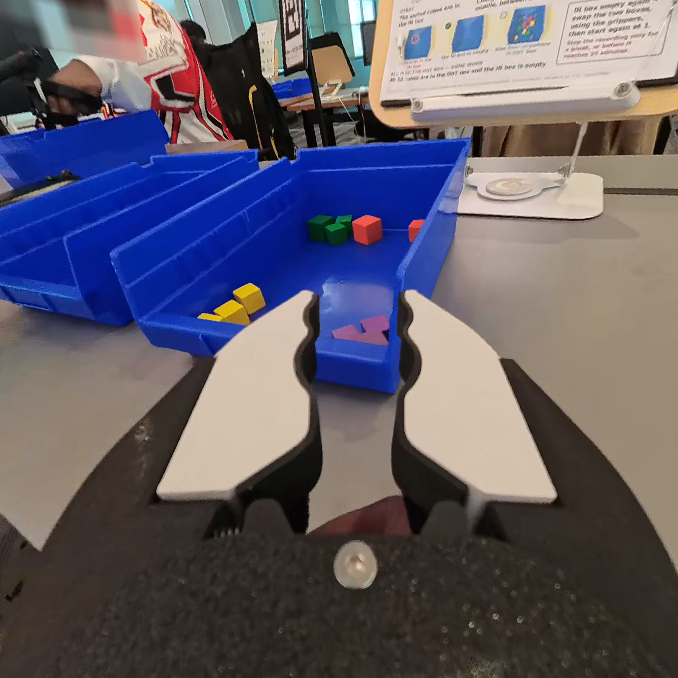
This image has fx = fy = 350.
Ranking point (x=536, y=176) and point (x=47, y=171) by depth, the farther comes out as point (x=47, y=171).
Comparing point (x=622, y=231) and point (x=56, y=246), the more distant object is point (x=56, y=246).
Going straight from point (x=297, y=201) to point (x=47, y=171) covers 578 mm.
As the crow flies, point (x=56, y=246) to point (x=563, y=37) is 622 mm.
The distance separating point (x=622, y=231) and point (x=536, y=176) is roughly 193 mm.
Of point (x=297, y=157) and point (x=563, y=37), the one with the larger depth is point (x=297, y=157).
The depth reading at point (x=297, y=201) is 436 mm.
